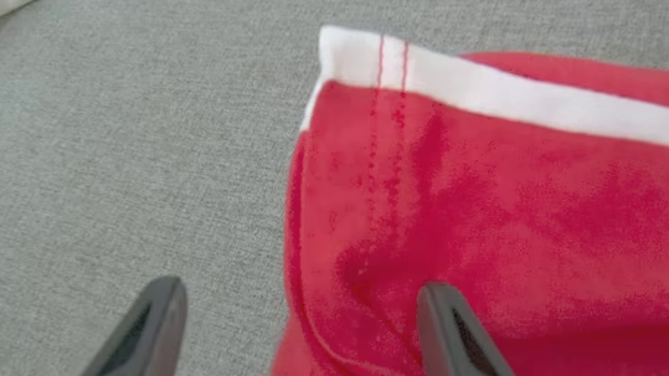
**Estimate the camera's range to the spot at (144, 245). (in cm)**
19.6 cm

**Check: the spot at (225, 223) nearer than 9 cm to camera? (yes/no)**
no

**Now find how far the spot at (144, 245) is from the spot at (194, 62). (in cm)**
7.9 cm

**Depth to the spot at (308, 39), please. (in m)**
0.222 m

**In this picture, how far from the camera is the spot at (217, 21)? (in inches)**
9.7 in

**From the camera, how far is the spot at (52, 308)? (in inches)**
7.7 in

